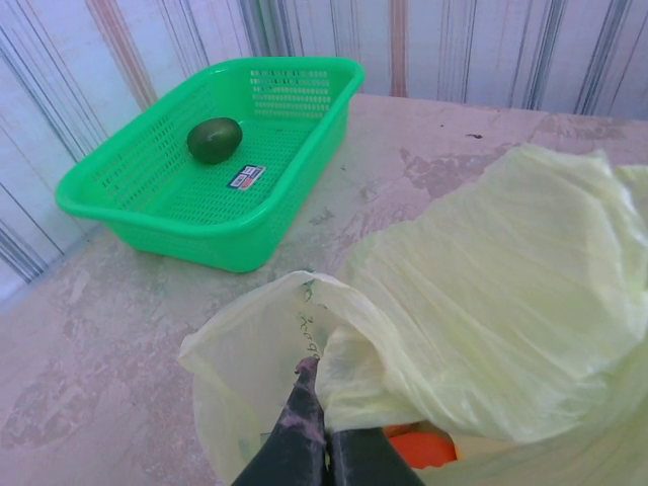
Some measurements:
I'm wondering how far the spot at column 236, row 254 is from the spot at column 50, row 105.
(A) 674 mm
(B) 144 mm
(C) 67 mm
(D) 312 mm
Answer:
D
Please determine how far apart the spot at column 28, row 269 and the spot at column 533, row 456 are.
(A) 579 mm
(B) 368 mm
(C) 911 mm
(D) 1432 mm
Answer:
A
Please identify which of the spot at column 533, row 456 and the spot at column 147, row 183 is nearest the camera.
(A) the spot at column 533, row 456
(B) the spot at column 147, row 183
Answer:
A
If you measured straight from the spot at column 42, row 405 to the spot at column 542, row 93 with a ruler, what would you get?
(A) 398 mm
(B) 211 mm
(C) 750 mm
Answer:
C
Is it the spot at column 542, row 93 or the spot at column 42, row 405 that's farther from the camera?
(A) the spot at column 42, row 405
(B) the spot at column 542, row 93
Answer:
B
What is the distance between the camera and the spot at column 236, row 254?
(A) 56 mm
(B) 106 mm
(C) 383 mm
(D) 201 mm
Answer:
C
